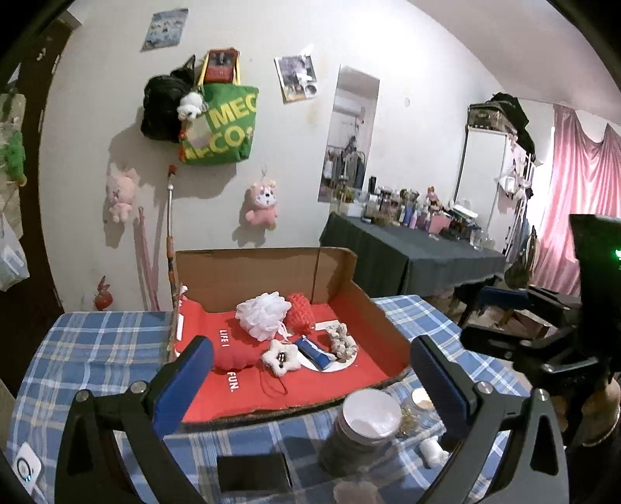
Q: For this image, is the camera closer to the point at column 339, row 451 or not, when compared with the point at column 476, row 142?
A: Yes.
Q: Please report the distance between the lens and the point at column 405, row 87.
A: 119.4 centimetres.
Q: How far is the point at column 236, row 292 from where the picture was taken?
A: 46.0 centimetres.
Q: Who is nearer to the camera, the point at column 443, row 84 or the point at column 297, row 303?
A: The point at column 297, row 303.
Q: Find the distance between the point at column 196, row 212 and the point at column 476, row 142.
A: 220.2 centimetres.
